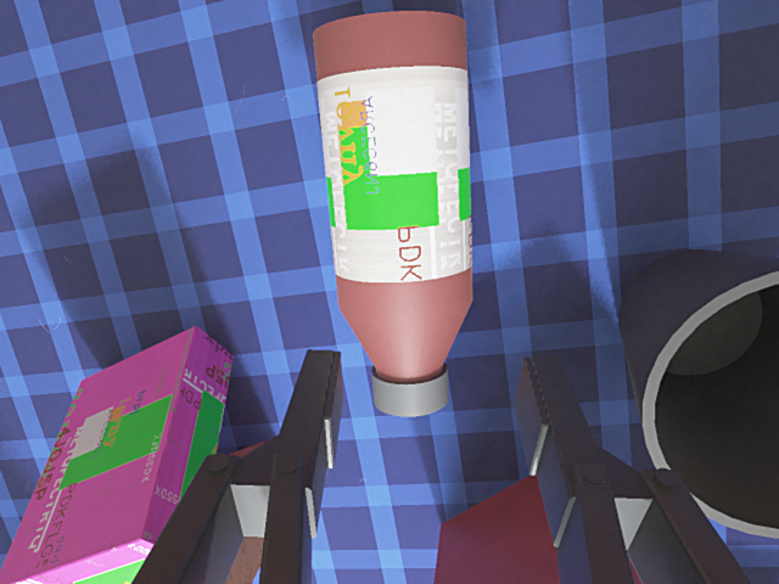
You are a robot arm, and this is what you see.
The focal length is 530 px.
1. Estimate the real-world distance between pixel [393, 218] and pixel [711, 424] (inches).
5.2
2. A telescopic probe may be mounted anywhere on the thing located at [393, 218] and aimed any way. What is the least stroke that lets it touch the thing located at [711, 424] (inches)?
2.1
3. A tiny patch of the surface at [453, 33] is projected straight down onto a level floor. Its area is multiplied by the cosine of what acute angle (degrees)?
61
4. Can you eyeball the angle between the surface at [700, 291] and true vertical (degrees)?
8
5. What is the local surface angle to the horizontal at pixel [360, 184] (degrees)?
19
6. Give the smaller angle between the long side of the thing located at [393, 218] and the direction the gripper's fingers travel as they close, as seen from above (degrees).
85
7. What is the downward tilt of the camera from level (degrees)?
71
